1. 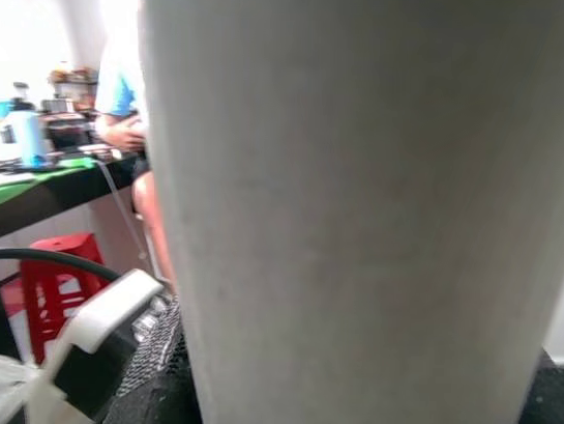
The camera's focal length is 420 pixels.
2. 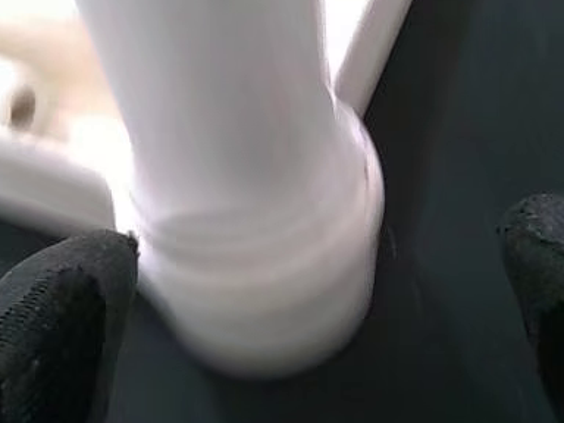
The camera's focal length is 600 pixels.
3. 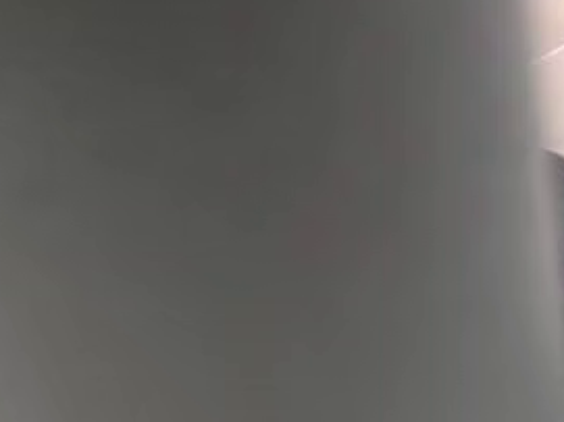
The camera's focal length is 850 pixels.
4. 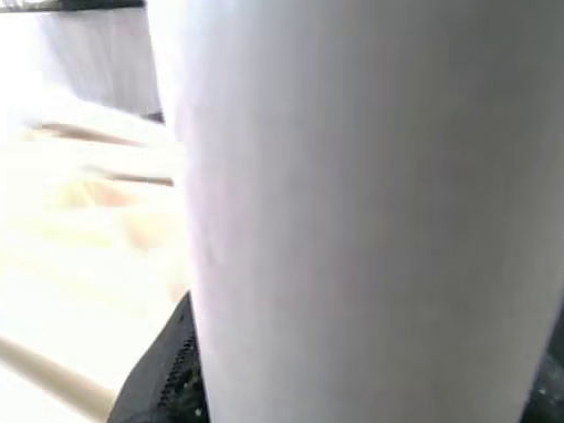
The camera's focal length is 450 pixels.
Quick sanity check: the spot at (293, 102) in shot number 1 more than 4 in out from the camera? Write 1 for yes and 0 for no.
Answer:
0
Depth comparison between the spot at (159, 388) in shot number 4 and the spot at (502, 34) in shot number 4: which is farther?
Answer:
spot at (159, 388) in shot number 4
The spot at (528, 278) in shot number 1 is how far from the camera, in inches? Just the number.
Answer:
2.1
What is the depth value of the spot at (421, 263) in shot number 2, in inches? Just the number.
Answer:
5.2
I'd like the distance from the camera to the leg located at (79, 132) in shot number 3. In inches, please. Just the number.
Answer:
1.8
